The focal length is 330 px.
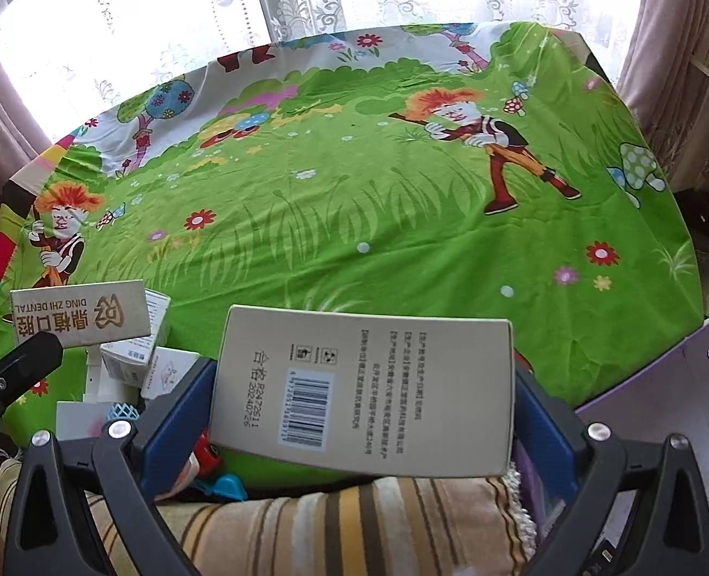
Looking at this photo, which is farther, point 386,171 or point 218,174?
point 218,174

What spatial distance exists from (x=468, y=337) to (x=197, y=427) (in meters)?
0.09

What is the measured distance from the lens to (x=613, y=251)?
0.23m

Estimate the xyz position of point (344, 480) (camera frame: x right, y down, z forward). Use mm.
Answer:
(-7, 123, 186)

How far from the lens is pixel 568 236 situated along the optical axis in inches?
9.74

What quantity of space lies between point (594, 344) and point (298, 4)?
2.229ft

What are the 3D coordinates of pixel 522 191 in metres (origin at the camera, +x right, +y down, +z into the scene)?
(0.162, -0.091, 0.281)

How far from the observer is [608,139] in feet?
0.85

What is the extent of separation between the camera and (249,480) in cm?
19.0

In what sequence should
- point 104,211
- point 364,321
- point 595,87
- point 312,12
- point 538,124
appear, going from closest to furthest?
1. point 364,321
2. point 595,87
3. point 538,124
4. point 104,211
5. point 312,12

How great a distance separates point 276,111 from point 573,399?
0.50m

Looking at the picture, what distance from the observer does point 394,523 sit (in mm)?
132

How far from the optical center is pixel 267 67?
0.48 meters

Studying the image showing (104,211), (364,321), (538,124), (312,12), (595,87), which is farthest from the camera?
(312,12)

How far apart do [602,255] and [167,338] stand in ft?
1.27

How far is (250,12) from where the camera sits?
46.7 cm

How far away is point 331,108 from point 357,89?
68mm

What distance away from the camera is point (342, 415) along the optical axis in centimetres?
9.2

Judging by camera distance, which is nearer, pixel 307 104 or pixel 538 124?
pixel 538 124

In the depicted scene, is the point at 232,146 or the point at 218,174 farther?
the point at 232,146

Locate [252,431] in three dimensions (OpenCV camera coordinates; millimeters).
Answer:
(-32, 45, 94)

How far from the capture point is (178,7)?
1.328 ft

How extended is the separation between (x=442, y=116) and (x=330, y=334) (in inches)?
14.52
